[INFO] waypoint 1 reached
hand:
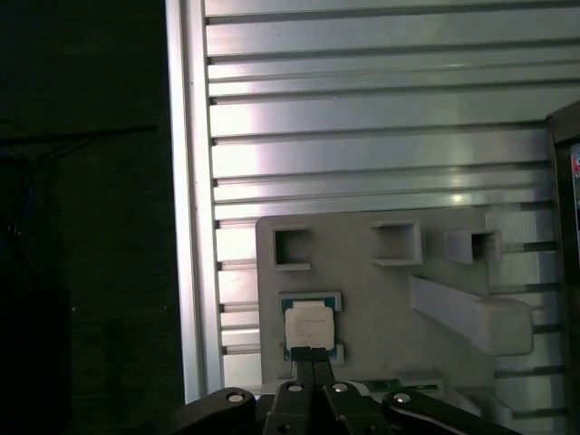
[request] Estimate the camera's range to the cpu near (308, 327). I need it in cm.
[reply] 31.9cm or so.
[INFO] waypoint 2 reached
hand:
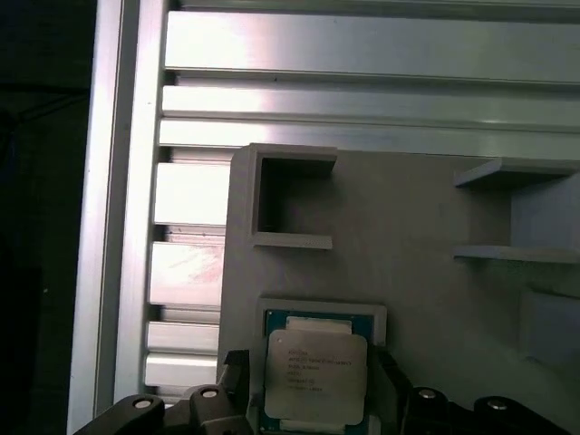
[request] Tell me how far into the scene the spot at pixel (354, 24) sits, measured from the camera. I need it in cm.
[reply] 18.3cm, roughly.
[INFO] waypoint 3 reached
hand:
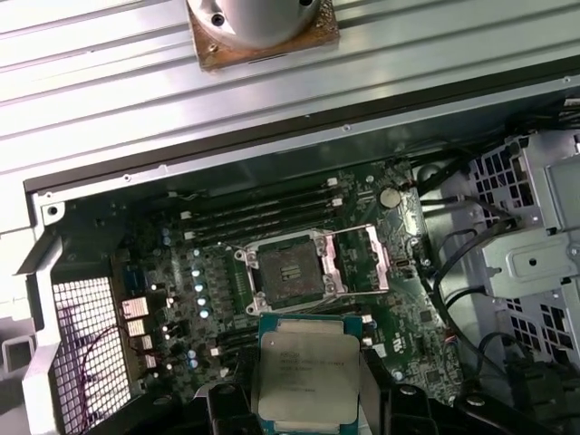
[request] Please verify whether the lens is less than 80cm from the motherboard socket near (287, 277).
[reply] Yes.
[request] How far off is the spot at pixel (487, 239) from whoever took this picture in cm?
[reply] Somewhere near 28.6cm.
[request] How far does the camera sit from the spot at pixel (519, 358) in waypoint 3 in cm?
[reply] It's 35.7cm away.
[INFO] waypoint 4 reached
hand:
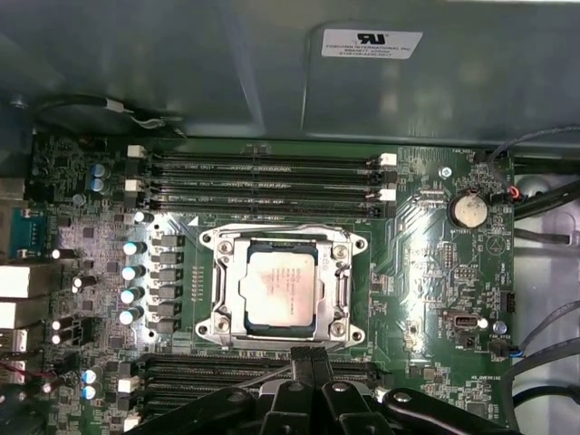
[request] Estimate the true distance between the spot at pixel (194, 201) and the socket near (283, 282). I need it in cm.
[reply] Roughly 7.4cm.
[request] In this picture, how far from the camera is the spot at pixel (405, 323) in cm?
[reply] 21.9cm from the camera.
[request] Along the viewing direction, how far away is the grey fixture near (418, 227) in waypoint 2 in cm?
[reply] Roughly 17.1cm from the viewpoint.
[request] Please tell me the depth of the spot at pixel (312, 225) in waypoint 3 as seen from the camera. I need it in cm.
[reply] Somewhere near 36.3cm.
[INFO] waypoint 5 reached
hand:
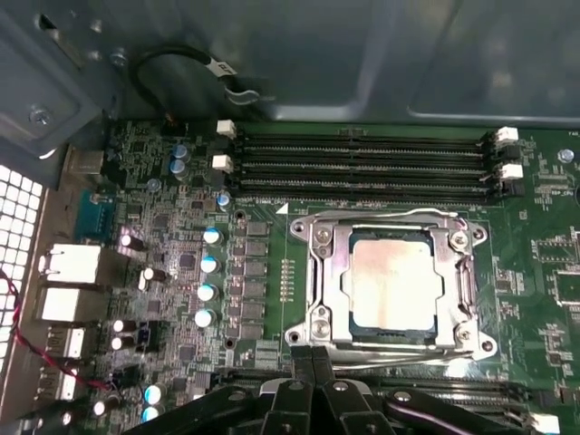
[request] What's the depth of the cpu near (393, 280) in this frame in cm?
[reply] Around 17.5cm.
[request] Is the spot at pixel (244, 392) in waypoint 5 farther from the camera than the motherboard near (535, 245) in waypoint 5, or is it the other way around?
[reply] The more distant is the motherboard near (535, 245) in waypoint 5.
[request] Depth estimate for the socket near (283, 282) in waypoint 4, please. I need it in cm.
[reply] Maybe 21.2cm.
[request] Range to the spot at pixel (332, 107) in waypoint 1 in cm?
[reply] Approximately 34.8cm.
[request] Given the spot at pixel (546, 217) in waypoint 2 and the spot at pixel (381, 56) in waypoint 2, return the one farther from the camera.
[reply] It's the spot at pixel (381, 56) in waypoint 2.
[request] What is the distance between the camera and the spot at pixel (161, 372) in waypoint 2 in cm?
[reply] Roughly 17.7cm.
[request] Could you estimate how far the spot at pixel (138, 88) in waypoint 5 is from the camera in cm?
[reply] It's 16.8cm away.
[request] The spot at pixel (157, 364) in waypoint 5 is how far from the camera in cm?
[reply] About 17.7cm.
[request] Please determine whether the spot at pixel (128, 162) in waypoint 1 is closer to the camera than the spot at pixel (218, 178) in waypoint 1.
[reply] No.
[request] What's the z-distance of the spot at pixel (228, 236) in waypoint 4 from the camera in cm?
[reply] Depth: 22.1cm.
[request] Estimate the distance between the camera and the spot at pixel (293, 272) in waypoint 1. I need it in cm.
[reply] I'd say 33.6cm.
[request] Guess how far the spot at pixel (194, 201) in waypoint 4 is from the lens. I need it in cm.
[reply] Approximately 22.2cm.
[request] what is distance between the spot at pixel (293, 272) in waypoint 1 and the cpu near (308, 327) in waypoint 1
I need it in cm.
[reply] Roughly 5.2cm.
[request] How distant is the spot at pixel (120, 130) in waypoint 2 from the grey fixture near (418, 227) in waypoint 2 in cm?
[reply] Around 15.7cm, point to point.
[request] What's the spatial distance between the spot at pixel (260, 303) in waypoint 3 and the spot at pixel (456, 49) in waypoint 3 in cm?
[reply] Estimated: 34.7cm.
